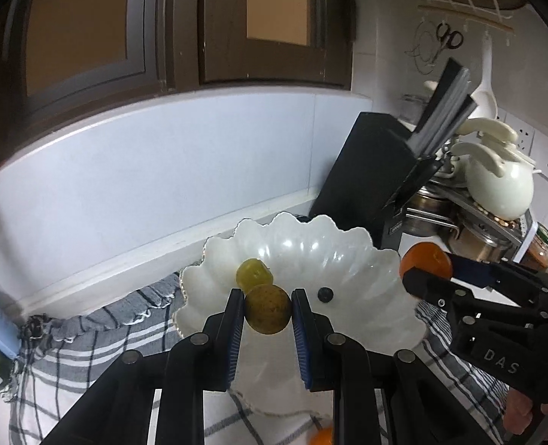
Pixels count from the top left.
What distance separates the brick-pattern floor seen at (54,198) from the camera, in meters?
no brick-pattern floor in view
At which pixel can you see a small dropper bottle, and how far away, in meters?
no small dropper bottle visible
Give the pixel coordinates of the small dark berry.
(325,293)
Locate a checked cloth with one point.
(92,342)
Give a pixel on a brownish-yellow round fruit, and its distance along the optical axis in meters.
(267,309), 0.108 m
At what distance from the camera does the white scalloped bowl seen at (365,251) appear, in meters?
0.318 m
